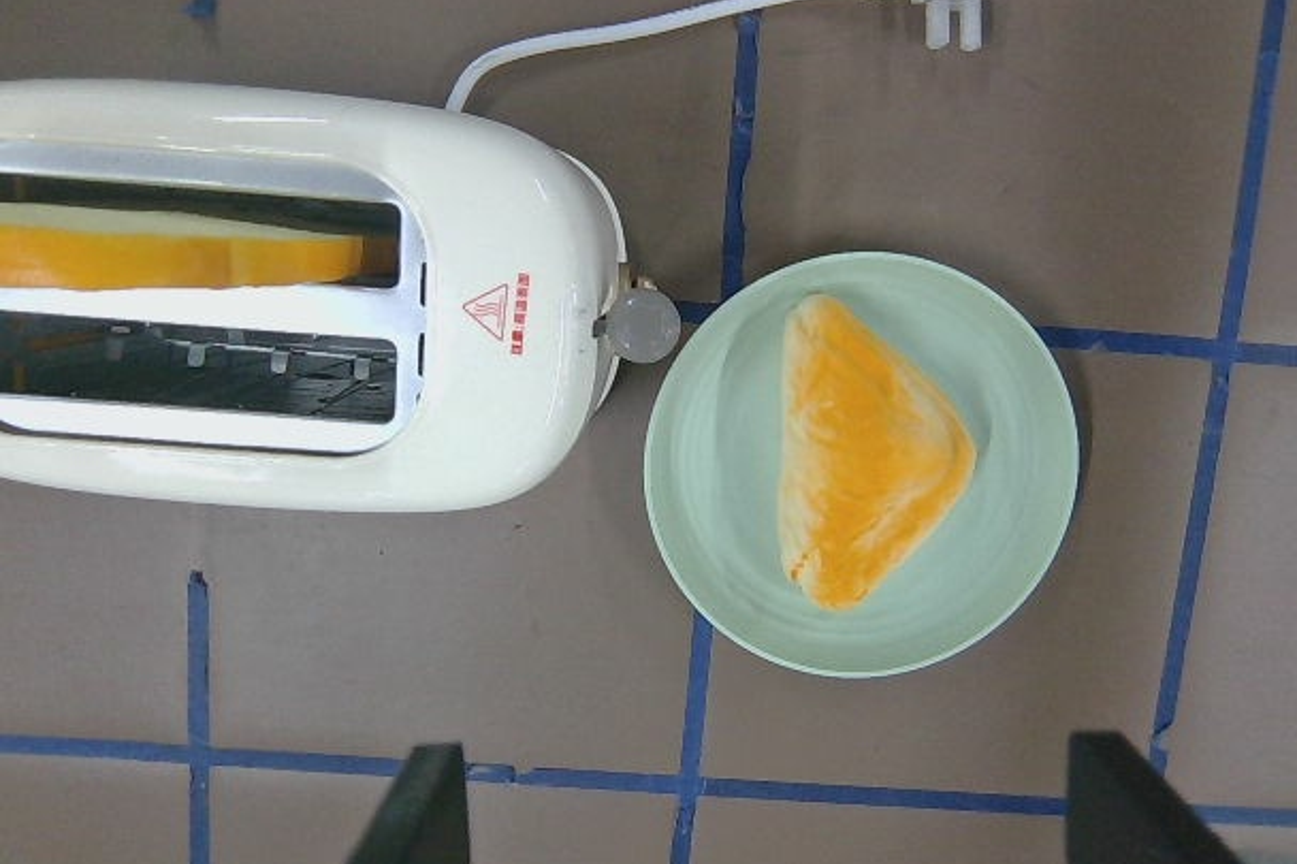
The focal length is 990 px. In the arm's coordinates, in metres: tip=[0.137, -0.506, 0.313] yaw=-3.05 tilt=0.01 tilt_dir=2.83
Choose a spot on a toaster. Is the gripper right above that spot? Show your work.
Toaster: at (280, 444)
Going straight down, the gripper lands at: (708, 460)
Offset right in the image ≈ -0.141 m
Offset up in the image ≈ 0.031 m
Image right, in the arm's axes = (cos(yaw), sin(yaw)) = (cos(-3.05), sin(-3.05)) = (-0.996, -0.091)
Image up, in the arm's axes = (-sin(yaw), cos(yaw)) = (0.091, -0.996)
Move = offset right · image right + offset up · image up = -0.141 · (-0.996, -0.091) + 0.031 · (0.091, -0.996) = (0.143, -0.018) m
New position = tip + move = (0.137, -0.506) + (0.143, -0.018) = (0.280, -0.524) m
Distance to move = √(0.143² + (-0.018)²) = 0.144 m
Lined up (within 0.02 m)? 0.144 ≥ 0.02, so no
